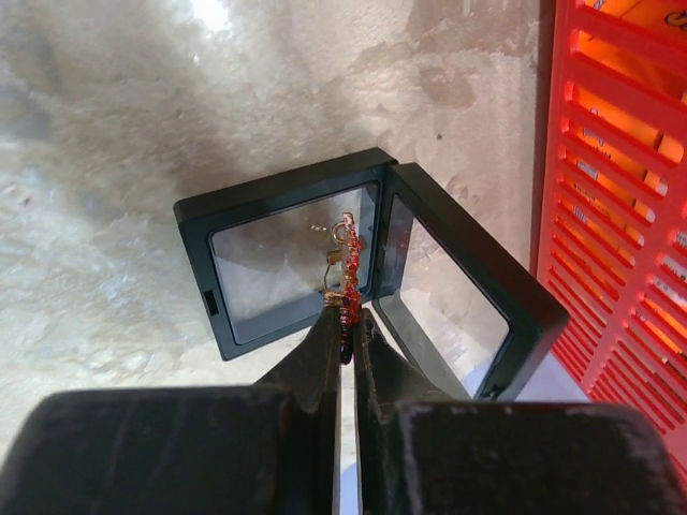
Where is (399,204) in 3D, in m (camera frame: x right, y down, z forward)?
(0.015, -0.019, 0.132)

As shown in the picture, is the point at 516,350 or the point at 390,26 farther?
the point at 390,26

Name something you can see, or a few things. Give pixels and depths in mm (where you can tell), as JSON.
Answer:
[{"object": "brooch", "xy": [344, 268]}, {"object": "open black display box", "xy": [199, 258], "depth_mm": 123}]

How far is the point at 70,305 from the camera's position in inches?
4.75

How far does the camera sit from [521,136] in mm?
177

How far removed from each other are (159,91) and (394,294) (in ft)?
0.353

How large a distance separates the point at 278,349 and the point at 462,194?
0.350ft

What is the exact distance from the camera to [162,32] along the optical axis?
8.9cm

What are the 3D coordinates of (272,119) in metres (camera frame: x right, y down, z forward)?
(-0.022, -0.039, 0.115)

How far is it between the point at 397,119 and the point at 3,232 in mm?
112

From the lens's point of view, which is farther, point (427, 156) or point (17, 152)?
point (427, 156)

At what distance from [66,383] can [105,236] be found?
2.43 inches

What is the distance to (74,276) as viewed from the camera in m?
0.115

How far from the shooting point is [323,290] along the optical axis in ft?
0.569

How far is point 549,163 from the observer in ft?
0.575

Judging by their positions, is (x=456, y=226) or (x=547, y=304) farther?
(x=456, y=226)

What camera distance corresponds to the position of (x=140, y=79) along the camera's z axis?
9.2cm

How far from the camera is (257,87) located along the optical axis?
0.107m
